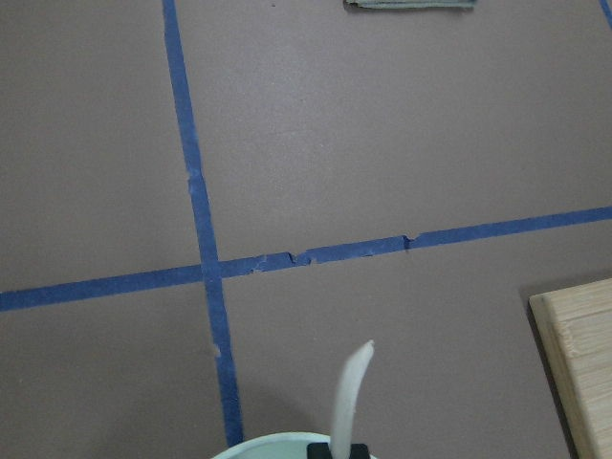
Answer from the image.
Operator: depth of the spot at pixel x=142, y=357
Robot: About 23.3 centimetres.
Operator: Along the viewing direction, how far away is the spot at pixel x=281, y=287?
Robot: About 26.1 centimetres.
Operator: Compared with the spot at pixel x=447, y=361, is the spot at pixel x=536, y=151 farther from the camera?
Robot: Yep.
